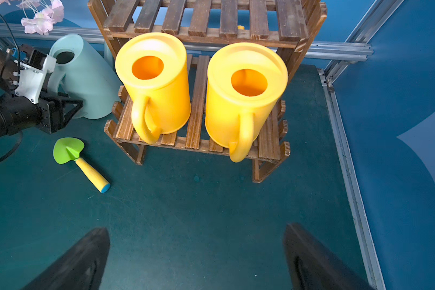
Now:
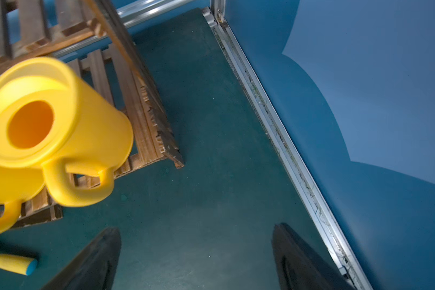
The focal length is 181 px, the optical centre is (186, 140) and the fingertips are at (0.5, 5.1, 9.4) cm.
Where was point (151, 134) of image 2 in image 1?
[273, 138]
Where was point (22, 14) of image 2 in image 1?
[253, 15]
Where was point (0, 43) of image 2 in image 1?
[235, 25]
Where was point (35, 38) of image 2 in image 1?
[261, 33]
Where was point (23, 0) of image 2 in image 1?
[254, 7]
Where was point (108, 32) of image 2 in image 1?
[303, 51]
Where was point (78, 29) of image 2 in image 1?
[291, 40]
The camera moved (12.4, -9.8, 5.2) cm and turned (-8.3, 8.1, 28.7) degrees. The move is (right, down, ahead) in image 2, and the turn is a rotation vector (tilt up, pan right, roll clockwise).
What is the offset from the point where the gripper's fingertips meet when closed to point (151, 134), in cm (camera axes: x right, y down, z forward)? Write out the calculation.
In image 1: (273, 138)
Lens distortion: small
Without the rotation = (273, 138) rotated by (8.3, -8.1, -28.7) degrees = (229, 79)
Parallax in x = 229 − 151 = 78 px
Pixels from centre = 229 − 186 = 43 px
Depth = (focal length × move right − pixels from centre × move ahead) / parallax = (181 × 12.4 − 43 × 5.2) / 78 = (2244.4 − 223.6) / 78 = 2020.8 / 78 = 25.9 cm
Right of the camera = (x − centre x) × depth / focal length = (151 − 186) × 25.9 / 181 = -5.0 cm
Down from the camera = (y − centre y) × depth / focal length = (134 − 140) × 25.9 / 181 = -0.9 cm
Offset = (right, down, depth) − fingertips = (-5.0, -0.9, 25.9) − (0.5, 5.1, 9.4) = (-5.5, -6.0, 16.5) cm
Would the fingertips close on that exact spot? no
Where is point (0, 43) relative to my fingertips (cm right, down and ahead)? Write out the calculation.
In image 1: (235, 25)
Lens distortion: small
Without the rotation = (235, 25) rotated by (8.3, -8.1, -28.7) degrees = (139, -19)
Parallax in x = 139 − 0 = 139 px
Pixels from centre = 139 − 186 = -47 px
Depth = (focal length × move right − pixels from centre × move ahead) / parallax = (181 × 12.4 − (-47) × 5.2) / 139 = (2244.4 − (-244.4)) / 139 = 2488.8 / 139 = 17.9 cm
Right of the camera ≈ -18.4 cm
Down from the camera ≈ -8.9 cm
Offset = (right, down, depth) − fingertips = (-18.4, -8.9, 17.9) − (0.5, 5.1, 9.4) = (-18.9, -14.0, 8.5) cm
Would the fingertips close on that exact spot? no
